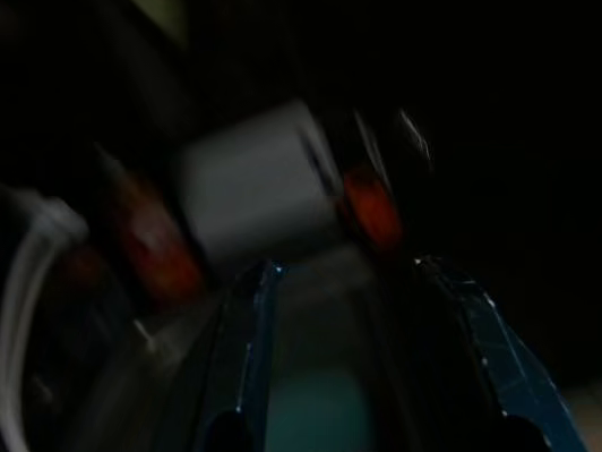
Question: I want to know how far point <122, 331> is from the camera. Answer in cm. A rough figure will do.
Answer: 73 cm.

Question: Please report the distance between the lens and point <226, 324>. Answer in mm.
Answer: 85 mm.

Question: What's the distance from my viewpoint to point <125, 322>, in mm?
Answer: 742 mm.

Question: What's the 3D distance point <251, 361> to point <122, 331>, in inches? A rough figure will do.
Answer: 28 in.

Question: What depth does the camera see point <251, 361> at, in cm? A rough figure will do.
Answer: 8 cm.

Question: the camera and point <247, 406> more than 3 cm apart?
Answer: Yes.

